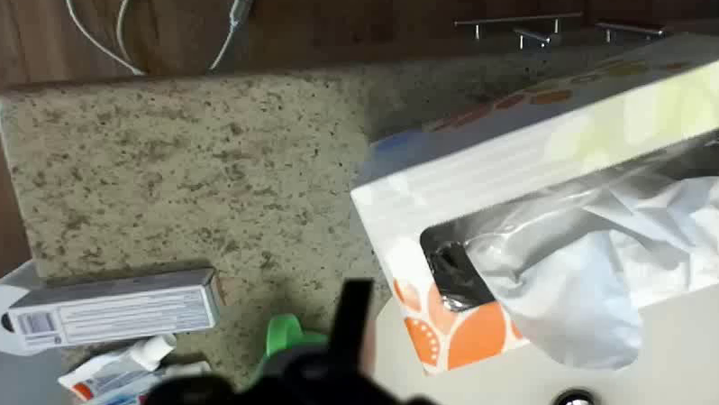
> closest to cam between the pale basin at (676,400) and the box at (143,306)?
The box
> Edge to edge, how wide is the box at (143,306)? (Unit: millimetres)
~43 millimetres
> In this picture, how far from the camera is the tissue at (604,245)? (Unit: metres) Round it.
~0.34 metres
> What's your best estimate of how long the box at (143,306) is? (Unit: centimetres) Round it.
~15 centimetres
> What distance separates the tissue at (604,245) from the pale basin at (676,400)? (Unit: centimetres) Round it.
~40 centimetres
